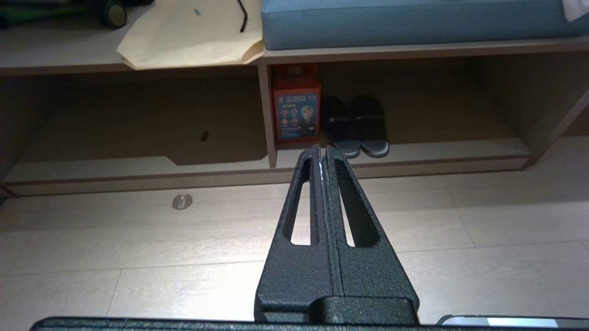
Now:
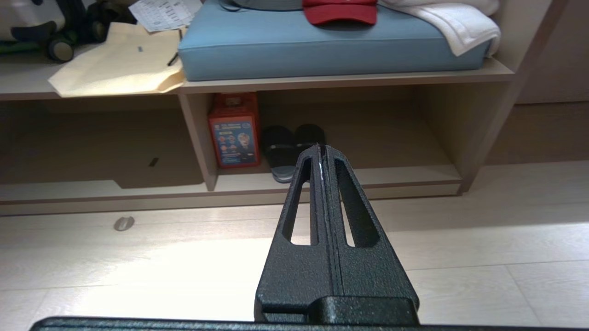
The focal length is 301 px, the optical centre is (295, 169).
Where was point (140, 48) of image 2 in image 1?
[196, 11]
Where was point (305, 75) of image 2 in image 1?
[396, 43]
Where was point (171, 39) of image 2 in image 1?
[228, 1]
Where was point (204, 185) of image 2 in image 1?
[266, 161]
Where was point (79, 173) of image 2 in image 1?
[128, 148]
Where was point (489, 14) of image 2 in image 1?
out of view
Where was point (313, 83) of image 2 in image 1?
[405, 53]
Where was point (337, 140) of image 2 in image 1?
[395, 115]
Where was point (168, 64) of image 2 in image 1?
[241, 30]
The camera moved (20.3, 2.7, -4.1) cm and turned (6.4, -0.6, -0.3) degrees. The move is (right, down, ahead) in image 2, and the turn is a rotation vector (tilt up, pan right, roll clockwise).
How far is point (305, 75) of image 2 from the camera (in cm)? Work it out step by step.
In image 1: (396, 43)
Lens distortion: small
Corrected for the turn = (396, 43) rotated by (-6.4, 0.6, 0.3) degrees = (396, 81)
Parallax in x = 396 - 305 = 91 px
Pixels from centre = 396 - 295 = 101 px
Depth = (focal length * move right - pixels from centre * move ahead) / parallax = (301 * 20.3 - 101 * (-4.1)) / 91 = (6110.3 - (-414.1)) / 91 = 6524.4 / 91 = 71.7 cm
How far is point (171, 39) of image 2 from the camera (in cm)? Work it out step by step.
In image 1: (228, 1)
Lens distortion: small
Corrected for the turn = (228, 1) rotated by (-6.4, 0.6, 0.3) degrees = (236, 43)
Parallax in x = 236 - 171 = 65 px
Pixels from centre = 236 - 295 = -59 px
Depth = (focal length * move right - pixels from centre * move ahead) / parallax = (301 * 20.3 - (-59) * (-4.1)) / 65 = (6110.3 - 241.9) / 65 = 5868.4 / 65 = 90.3 cm
